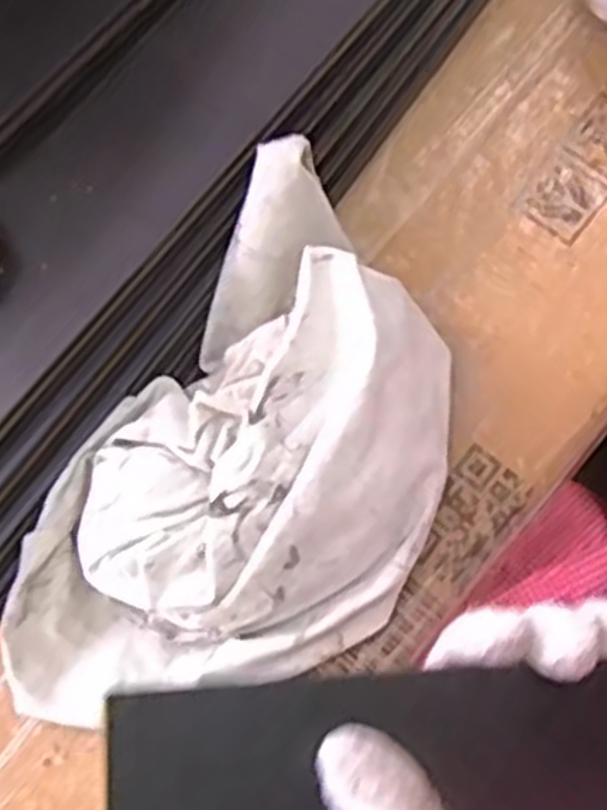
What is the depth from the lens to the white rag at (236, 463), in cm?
35.5
